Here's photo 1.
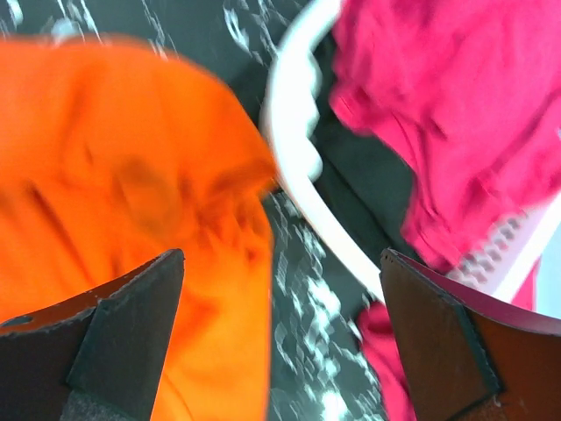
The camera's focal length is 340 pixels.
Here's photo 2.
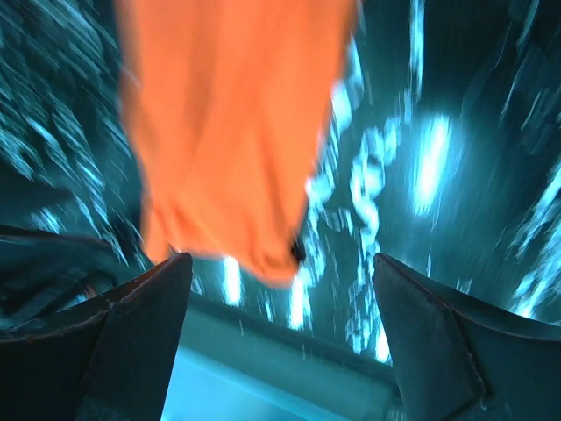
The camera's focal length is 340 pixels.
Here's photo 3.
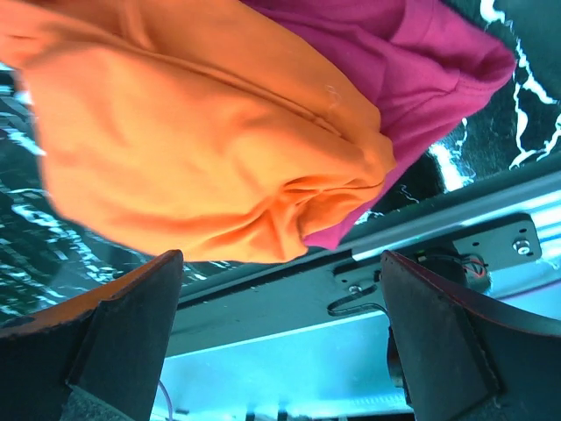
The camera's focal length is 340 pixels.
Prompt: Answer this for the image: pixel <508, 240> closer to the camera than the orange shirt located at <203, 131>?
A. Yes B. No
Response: B

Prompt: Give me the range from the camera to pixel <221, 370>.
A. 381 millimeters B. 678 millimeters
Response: B

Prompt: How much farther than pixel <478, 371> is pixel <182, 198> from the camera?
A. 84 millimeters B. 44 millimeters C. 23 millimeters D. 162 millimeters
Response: D

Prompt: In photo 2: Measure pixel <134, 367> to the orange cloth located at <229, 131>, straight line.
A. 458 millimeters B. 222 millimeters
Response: B

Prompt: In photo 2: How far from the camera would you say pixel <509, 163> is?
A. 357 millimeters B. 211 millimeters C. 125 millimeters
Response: B

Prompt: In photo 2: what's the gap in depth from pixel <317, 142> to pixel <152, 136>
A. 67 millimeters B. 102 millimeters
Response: A

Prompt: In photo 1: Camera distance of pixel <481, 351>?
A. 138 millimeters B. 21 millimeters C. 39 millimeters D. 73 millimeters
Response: D

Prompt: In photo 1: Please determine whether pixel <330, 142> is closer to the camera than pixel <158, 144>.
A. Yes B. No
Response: B

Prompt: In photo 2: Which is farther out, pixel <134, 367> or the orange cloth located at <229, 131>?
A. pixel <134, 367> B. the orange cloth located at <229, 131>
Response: B

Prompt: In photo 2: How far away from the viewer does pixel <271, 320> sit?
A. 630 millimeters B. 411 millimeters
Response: B

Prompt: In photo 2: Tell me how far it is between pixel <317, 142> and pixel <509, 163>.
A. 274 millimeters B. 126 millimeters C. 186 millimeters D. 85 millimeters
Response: B

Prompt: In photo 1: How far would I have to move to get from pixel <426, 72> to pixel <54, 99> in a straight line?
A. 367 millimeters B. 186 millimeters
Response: B

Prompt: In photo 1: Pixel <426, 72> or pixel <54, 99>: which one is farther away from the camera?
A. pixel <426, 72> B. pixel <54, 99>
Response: A

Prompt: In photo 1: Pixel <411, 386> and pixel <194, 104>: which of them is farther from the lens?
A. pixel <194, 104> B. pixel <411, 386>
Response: A

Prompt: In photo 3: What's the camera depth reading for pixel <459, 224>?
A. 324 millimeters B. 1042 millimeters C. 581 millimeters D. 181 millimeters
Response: A

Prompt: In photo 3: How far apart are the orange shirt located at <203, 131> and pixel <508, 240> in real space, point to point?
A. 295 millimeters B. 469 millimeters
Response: A

